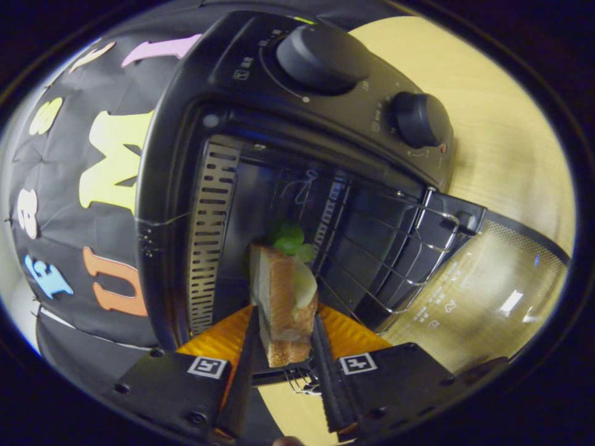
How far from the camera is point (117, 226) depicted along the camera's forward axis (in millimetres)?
421

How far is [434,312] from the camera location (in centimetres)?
11.8

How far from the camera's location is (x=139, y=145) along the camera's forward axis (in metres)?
0.388

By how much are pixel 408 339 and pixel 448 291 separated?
0.059 m

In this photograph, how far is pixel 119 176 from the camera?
0.391m

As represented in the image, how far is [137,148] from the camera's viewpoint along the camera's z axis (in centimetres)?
38.7

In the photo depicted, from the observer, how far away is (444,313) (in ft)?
0.360

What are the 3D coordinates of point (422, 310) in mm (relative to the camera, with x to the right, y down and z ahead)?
(105, 80, 129)

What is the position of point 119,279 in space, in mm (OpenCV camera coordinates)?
(-583, 209, 449)

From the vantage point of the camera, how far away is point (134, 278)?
1.525ft

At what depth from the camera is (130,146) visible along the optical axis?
0.378 m

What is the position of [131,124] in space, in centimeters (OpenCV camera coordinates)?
(-45.7, -33.1, 35.6)

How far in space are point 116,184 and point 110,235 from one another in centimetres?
18.0

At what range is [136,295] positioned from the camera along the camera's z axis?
0.477 m
